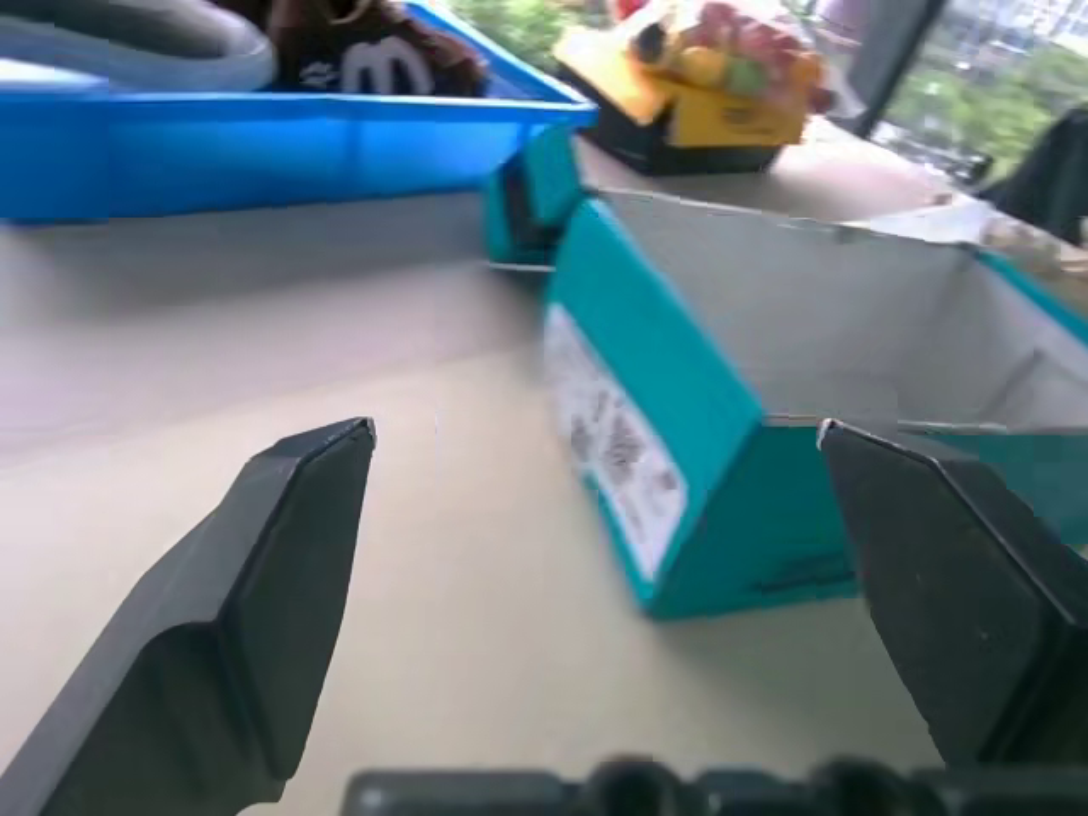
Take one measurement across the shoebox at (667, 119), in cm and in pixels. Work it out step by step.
Physical size ≈ 20.8 cm
Edge pixels: (560, 77), (772, 161)
Size in pixels = sqrt((772 - 560)^2 + (161 - 77)^2) = 228 px
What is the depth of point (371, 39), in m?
0.388
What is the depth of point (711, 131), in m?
0.530
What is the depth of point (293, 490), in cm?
7.4
